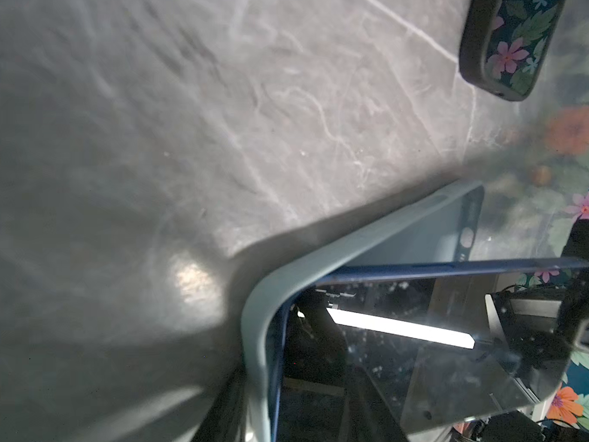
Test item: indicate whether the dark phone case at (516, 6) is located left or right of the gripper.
right
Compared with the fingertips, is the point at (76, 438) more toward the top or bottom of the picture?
bottom
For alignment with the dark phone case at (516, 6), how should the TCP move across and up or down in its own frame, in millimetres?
right 97 mm / up 110 mm
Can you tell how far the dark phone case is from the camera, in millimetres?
approx. 126 mm
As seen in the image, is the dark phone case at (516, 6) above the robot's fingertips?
yes
